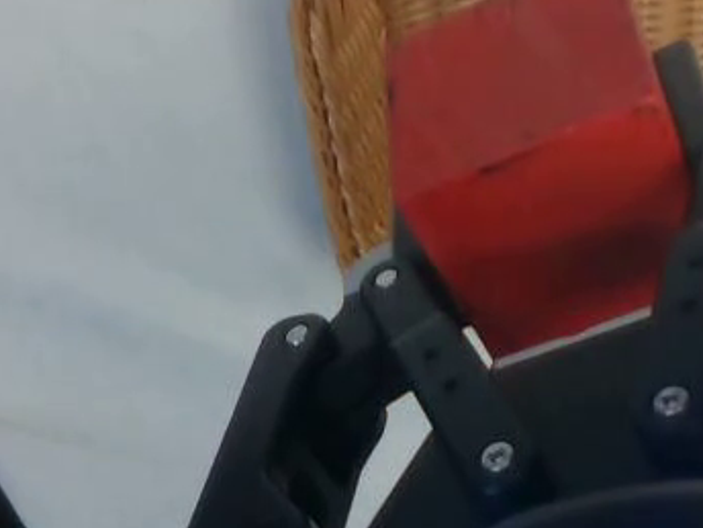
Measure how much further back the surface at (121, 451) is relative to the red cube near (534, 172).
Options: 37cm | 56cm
56cm

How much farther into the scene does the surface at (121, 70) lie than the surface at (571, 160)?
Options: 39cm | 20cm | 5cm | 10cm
39cm

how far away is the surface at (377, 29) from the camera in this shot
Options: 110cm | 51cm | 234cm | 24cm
51cm

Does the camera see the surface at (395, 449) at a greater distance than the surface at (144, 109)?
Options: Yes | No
Yes

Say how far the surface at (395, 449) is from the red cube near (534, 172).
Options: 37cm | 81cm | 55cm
55cm

